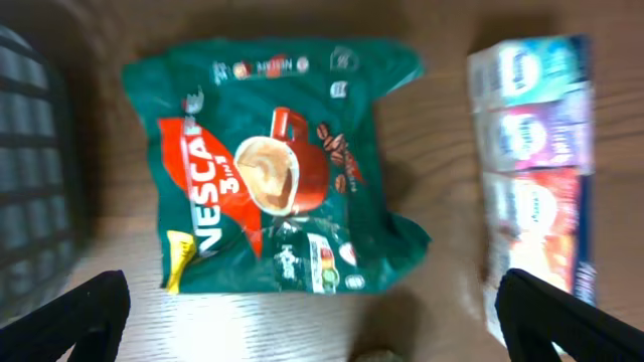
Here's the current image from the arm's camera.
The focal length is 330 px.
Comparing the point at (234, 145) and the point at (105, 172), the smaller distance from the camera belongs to the point at (234, 145).
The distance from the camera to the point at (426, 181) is 12.3 inches.
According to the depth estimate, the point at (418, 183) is 12.3 inches from the camera.
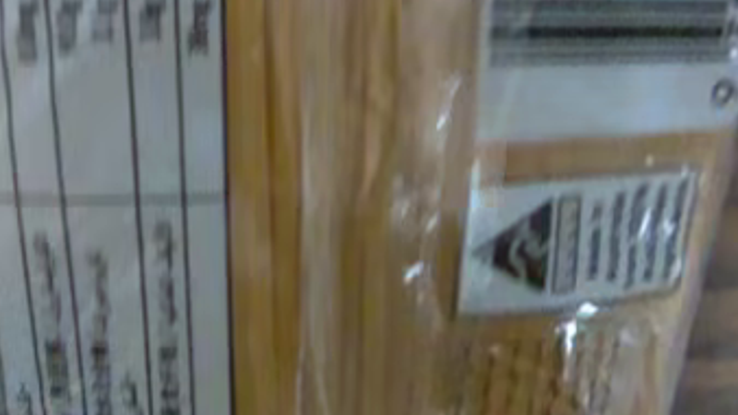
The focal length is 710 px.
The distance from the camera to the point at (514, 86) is 2.5 inches.
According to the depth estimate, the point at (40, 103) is 2.1 inches from the camera.
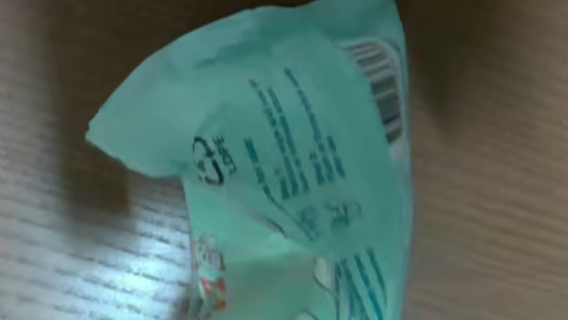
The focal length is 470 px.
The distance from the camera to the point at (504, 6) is 5.5 inches.
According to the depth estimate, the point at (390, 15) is 4.7 inches from the camera.
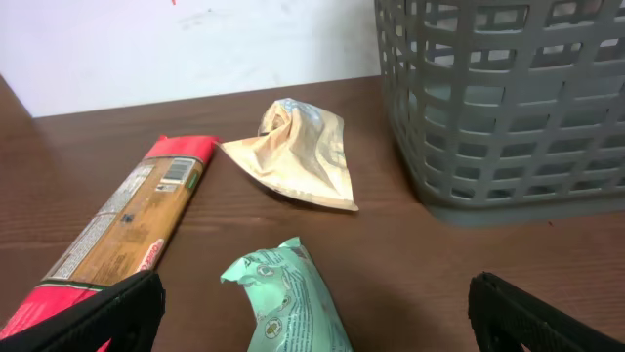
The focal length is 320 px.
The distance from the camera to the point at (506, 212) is 11.5 inches.
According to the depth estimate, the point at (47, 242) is 13.7 inches from the camera.
